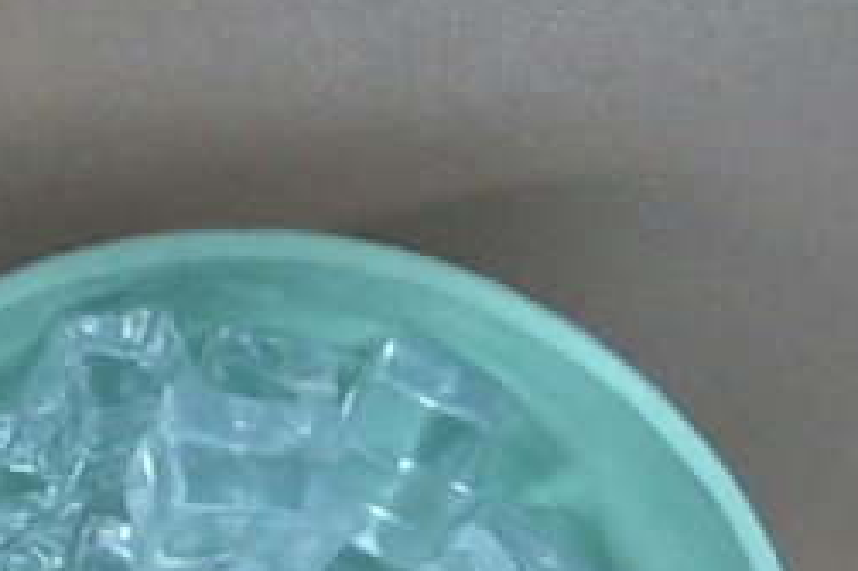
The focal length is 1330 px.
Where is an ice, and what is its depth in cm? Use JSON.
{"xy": [237, 497], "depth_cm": 17.5}
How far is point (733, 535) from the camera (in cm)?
14.8
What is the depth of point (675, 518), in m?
0.16
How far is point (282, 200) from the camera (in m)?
0.19
